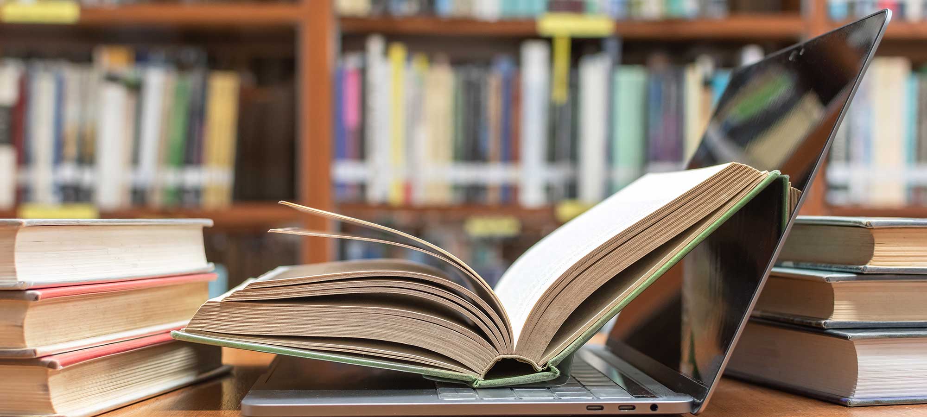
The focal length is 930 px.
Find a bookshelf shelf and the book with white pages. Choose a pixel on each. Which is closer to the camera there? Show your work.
Bookshelf shelf: at (621, 28), depth ≈ 139.2 cm
Book with white pages: at (464, 302), depth ≈ 50.4 cm
Depths: 50.4 < 139.2
Closer to the camera: book with white pages
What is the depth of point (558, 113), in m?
1.378
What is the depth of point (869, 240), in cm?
53.3
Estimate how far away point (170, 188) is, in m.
1.376
